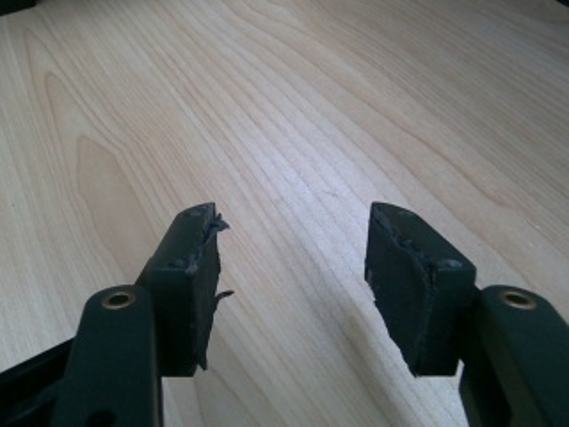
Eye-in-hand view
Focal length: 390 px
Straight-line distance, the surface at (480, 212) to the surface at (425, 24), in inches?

4.1

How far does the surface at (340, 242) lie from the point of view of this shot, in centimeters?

15.3

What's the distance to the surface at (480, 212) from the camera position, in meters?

0.152

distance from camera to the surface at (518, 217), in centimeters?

14.9

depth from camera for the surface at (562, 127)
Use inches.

6.4

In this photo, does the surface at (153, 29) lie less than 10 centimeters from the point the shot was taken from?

no

